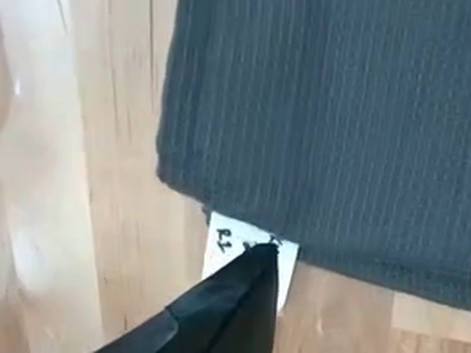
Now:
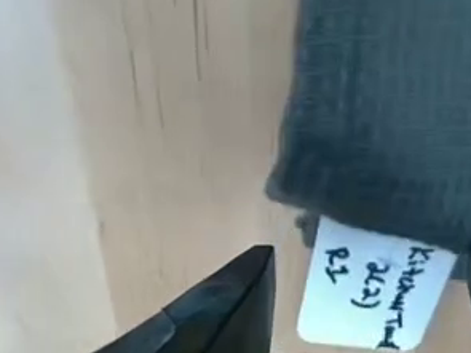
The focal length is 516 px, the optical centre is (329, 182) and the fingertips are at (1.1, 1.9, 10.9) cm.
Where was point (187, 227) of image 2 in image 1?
[139, 199]
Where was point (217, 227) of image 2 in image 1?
[156, 203]
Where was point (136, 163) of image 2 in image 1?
[113, 156]
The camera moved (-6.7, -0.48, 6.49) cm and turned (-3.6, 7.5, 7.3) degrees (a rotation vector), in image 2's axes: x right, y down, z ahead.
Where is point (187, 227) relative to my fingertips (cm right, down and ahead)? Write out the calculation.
Match in image 1: (139, 199)
Lens distortion: small
With the camera's turn undone = (139, 199) rotated by (3.6, -7.5, -7.3) degrees = (60, 197)
Parallax in x = 60 - 187 = -127 px
Pixels from centre = 60 - 329 = -269 px
Depth = (focal length * move right - pixels from centre * move ahead) / parallax = (516 * (-6.7) - (-269) * 6.49) / (-127) = (-3457.2 - (-1745.81)) / (-127) = -1711.39 / (-127) = 13.5 cm
Right of the camera = (x - centre x) * depth / focal length = (187 - 329) * 13.5 / 516 = -3.7 cm
Down from the camera = (y - centre y) * depth / focal length = (227 - 182) * 13.5 / 516 = 1.2 cm
From the fingertips = (right, down, depth) - fingertips = (-3.7, 1.2, 13.5) - (1.1, 1.9, 10.9) = (-4.8, -0.7, 2.6) cm
Between the fingers? no
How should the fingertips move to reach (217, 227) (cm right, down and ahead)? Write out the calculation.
Match in image 1: (156, 203)
Lens distortion: small
With the camera's turn undone = (156, 203) rotated by (3.6, -7.5, -7.3) degrees = (80, 198)
Parallax in x = 80 - 217 = -137 px
Pixels from centre = 80 - 329 = -249 px
Depth = (focal length * move right - pixels from centre * move ahead) / parallax = (516 * (-6.7) - (-249) * 6.49) / (-137) = (-3457.2 - (-1616.01)) / (-137) = -1841.19 / (-137) = 13.4 cm
Right of the camera = (x - centre x) * depth / focal length = (217 - 329) * 13.4 / 516 = -2.9 cm
Down from the camera = (y - centre y) * depth / focal length = (227 - 182) * 13.4 / 516 = 1.2 cm
From the fingertips = (right, down, depth) - fingertips = (-2.9, 1.2, 13.4) - (1.1, 1.9, 10.9) = (-4.0, -0.7, 2.5) cm
Between the fingers? no
